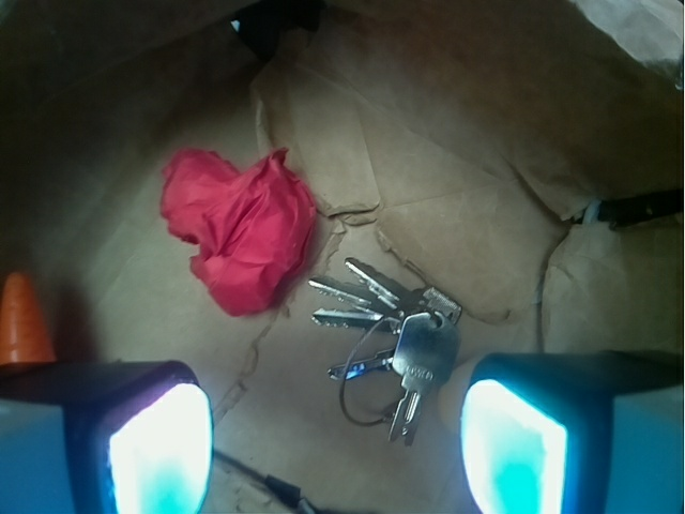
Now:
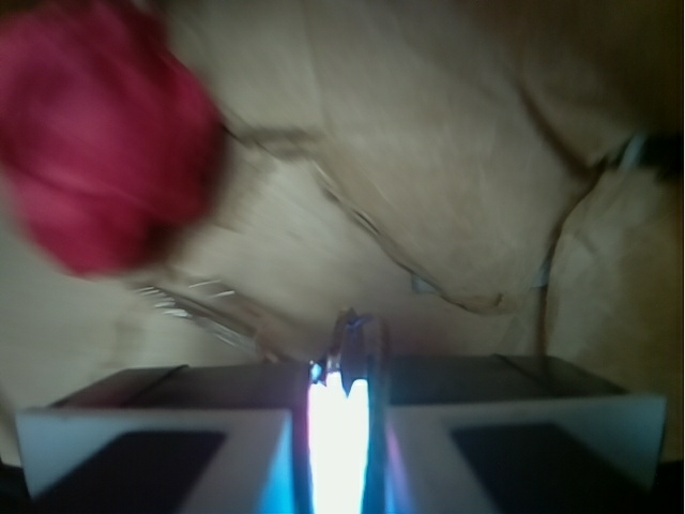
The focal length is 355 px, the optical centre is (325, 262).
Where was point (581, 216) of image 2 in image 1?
[561, 254]
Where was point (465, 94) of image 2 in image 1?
[474, 171]
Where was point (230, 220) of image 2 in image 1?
[323, 271]
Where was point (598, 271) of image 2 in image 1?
[575, 291]
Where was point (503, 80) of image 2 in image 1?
[501, 160]
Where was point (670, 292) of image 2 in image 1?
[622, 303]
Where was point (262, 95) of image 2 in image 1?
[336, 182]
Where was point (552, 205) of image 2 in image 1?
[541, 244]
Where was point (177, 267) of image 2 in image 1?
[291, 305]
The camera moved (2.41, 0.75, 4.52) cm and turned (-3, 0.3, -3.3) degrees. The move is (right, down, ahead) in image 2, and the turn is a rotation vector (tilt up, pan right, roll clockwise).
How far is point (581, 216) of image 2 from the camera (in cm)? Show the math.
In image 1: (561, 254)
Lens distortion: too large to triangulate
Estimated depth ≈ 9.2 cm
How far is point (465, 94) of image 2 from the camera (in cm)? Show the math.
In image 1: (474, 171)
Lens distortion: small
With the camera's turn undone = (474, 171) rotated by (3, -0.3, 3.3) degrees = (480, 160)
Parallax in y = 160 - 94 = 66 px
Pixels from centre = 160 - 262 = -102 px
Depth = (focal length * move down - pixels from centre * move ahead) / parallax = (355 * 0.75 - (-102) * 4.52) / 66 = (266.25 - (-461.04)) / 66 = 727.29 / 66 = 11.0 cm
